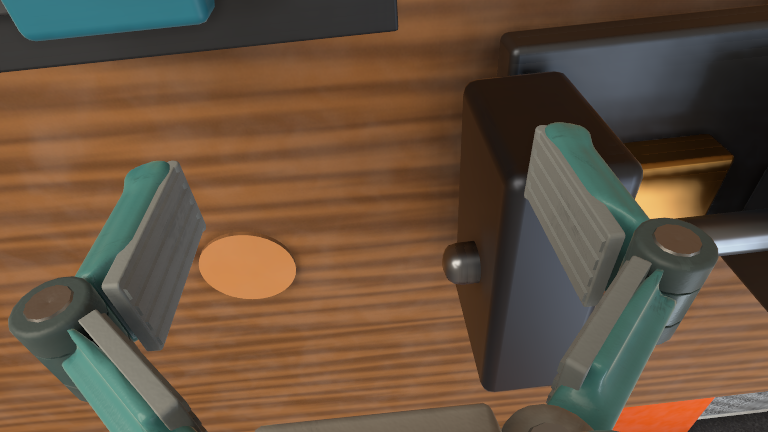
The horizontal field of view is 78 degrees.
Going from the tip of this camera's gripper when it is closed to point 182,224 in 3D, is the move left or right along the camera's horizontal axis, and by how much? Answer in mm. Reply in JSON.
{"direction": "left", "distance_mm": 48}

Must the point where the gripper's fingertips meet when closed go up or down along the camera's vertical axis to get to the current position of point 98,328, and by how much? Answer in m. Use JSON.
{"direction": "down", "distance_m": 0.032}

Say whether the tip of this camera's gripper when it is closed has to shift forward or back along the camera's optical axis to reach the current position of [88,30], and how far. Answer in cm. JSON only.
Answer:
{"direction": "forward", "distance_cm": 8.7}

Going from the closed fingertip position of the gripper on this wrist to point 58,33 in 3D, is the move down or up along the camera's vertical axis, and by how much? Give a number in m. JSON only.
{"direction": "up", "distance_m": 0.075}

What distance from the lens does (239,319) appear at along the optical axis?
0.451 meters

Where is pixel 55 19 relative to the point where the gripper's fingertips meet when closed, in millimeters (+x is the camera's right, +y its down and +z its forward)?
(-146, -79, 82)

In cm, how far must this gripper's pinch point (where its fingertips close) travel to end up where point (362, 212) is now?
23.9

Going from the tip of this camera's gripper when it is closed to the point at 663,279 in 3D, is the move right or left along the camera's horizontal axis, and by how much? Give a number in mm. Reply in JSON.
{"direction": "right", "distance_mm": 60}

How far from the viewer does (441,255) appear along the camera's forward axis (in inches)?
16.33

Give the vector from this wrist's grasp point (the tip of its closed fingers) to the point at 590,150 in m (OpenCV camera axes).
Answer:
(0.058, -0.005, -0.018)

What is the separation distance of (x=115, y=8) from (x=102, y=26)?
12mm

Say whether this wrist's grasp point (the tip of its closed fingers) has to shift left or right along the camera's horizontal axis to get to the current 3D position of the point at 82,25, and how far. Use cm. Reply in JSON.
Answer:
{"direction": "left", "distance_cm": 13.5}

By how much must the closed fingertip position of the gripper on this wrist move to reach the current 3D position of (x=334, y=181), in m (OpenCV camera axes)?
(-0.031, -0.014, 0.216)

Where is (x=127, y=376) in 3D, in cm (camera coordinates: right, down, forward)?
(-4.3, 2.7, 7.9)

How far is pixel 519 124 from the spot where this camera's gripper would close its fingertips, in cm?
11.8

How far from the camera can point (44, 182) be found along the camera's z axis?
1.089 feet

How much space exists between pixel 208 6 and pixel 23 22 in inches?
3.28

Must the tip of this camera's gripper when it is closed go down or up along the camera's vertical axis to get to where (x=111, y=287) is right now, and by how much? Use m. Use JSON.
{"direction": "down", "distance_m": 0.026}

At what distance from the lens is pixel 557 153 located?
4.63 inches
